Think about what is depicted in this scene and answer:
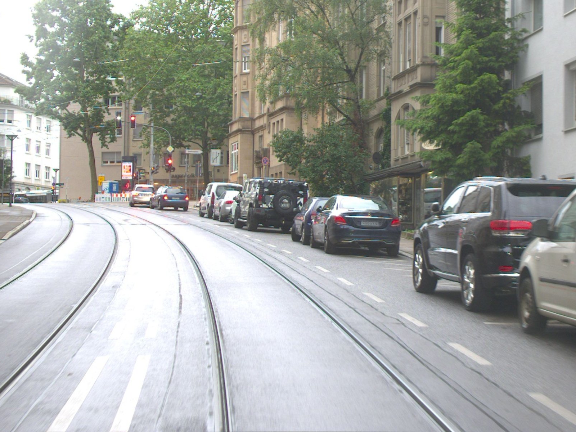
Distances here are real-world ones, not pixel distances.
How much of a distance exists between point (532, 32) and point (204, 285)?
2085 centimetres

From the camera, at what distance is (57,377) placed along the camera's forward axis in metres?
10.7

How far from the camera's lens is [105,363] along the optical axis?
37.7ft

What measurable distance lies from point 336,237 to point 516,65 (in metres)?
10.8

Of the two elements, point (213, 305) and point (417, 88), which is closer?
point (213, 305)

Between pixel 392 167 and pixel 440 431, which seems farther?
pixel 392 167

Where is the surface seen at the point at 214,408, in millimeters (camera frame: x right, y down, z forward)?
(-534, 1389, 8956)

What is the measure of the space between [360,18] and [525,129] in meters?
18.7

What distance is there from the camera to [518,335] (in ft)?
44.9

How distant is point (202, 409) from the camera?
353 inches

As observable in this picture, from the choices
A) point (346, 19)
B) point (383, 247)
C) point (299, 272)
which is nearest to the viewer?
point (299, 272)

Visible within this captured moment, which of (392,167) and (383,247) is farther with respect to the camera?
(392,167)

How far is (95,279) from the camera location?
848 inches

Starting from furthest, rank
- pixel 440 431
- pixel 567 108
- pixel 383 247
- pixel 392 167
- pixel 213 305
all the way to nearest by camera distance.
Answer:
pixel 392 167
pixel 567 108
pixel 383 247
pixel 213 305
pixel 440 431

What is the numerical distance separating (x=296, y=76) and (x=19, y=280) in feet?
104

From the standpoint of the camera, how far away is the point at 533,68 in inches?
1496

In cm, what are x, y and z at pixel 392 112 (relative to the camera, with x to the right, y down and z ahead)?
(481, -473, 5685)

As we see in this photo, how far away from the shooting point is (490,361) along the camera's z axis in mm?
11647

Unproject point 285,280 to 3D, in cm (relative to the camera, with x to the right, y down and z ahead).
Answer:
(-5, 108, 2080)

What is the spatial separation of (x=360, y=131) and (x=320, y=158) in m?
2.21

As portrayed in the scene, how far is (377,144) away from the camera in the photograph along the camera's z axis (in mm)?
53612

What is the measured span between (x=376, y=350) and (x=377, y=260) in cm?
1542

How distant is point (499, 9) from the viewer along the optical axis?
1503 inches
